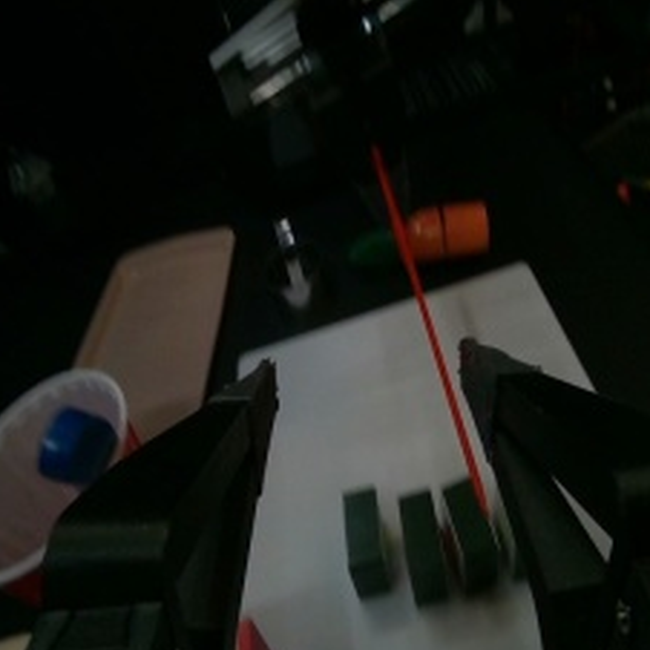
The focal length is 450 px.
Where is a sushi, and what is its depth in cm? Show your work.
Location: (424, 536)
Endpoints: (407, 552), (441, 545)
Apparent size = √((441 - 407)² + (552 - 545)²) = 35 px
True size ≈ 1.8 cm
Depth = focal length × true size / apparent size = 450 × 1.8 / 35 = 23.1 cm
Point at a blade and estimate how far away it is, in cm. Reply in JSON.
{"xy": [375, 248], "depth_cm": 42.3}
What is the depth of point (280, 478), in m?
0.316
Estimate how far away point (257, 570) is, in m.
0.281
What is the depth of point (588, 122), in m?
0.510
